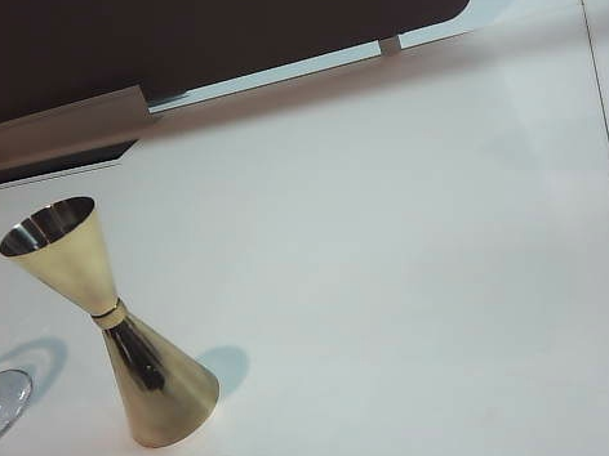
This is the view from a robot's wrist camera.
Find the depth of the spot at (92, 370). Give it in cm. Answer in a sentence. The spot at (92, 370) has a depth from the camera of 37.5 centimeters.
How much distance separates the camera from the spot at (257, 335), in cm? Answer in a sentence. The estimated depth of the spot at (257, 335) from the camera is 34.5 centimeters.
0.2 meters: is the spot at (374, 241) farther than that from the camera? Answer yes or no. Yes.
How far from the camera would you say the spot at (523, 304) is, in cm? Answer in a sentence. The spot at (523, 304) has a depth from the camera of 29.2 centimeters.
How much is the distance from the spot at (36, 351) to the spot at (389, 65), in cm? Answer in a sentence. The distance of the spot at (36, 351) from the spot at (389, 65) is about 45.9 centimeters.
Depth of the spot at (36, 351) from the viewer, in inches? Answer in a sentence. From where the picture was taken, the spot at (36, 351) is about 16.5 inches away.
